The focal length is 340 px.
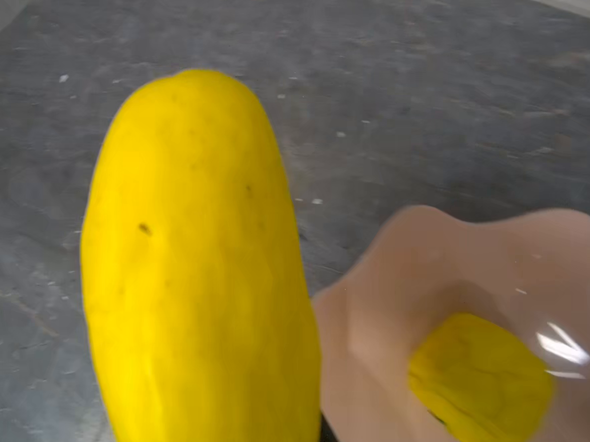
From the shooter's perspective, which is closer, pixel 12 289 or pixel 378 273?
pixel 378 273

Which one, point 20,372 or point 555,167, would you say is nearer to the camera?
point 20,372

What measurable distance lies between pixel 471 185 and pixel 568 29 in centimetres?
19.1

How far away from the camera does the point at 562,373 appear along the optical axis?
0.26 m

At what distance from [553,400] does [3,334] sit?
0.43 meters

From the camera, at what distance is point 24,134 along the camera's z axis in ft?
1.09

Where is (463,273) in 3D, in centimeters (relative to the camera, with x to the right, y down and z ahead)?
(11.4, 3.3, 26.4)

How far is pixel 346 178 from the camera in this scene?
323 mm

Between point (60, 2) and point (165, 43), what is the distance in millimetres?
186

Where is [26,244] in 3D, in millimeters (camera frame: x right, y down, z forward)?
(-268, 23, 299)

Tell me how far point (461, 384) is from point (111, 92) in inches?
15.70

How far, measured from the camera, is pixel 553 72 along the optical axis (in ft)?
1.17

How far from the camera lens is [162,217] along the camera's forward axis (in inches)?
2.29

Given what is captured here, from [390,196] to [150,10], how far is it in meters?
0.35

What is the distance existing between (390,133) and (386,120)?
13 mm

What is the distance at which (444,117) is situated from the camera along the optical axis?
34.2 cm

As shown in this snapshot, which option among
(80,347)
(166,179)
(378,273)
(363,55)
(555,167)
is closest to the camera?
(166,179)

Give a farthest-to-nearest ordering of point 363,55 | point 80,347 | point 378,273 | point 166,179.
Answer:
1. point 363,55
2. point 80,347
3. point 378,273
4. point 166,179

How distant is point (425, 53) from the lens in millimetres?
364

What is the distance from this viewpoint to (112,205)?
60mm

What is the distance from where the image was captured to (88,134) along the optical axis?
1.092 ft

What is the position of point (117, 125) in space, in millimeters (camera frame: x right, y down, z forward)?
(-38, -19, 66)
